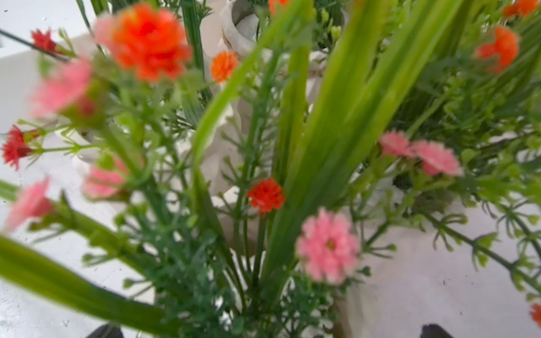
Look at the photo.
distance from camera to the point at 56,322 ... 16 cm
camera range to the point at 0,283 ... 17 cm
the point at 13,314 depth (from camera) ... 16 cm
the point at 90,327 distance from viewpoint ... 16 cm
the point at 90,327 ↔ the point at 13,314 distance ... 4 cm
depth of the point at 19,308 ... 16 cm
